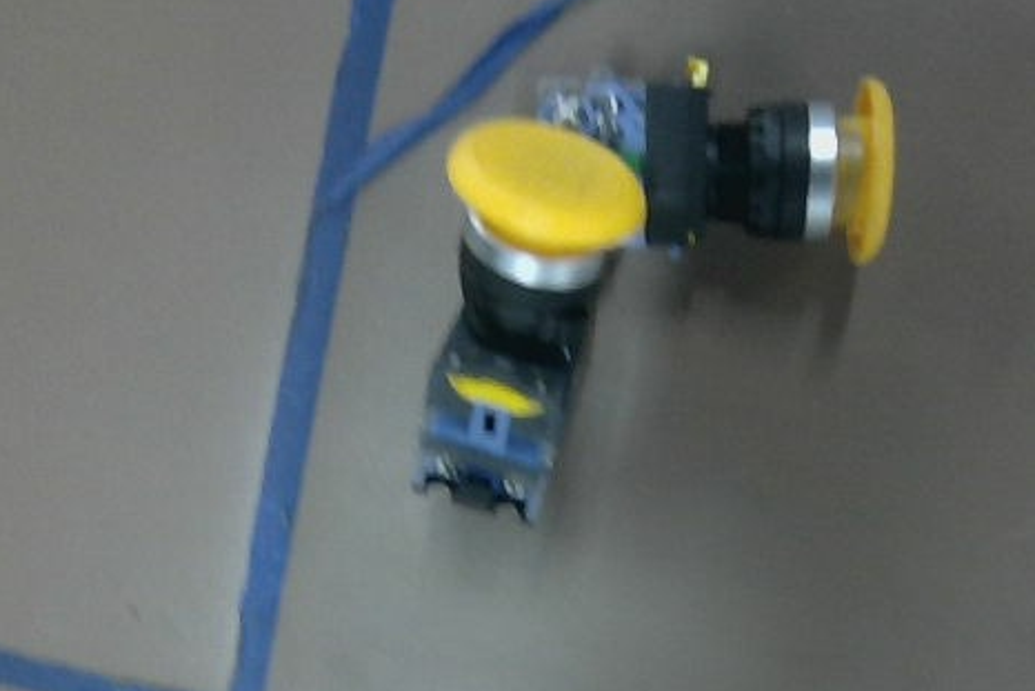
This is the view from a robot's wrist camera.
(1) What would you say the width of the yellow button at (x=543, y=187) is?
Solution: 0.043 metres
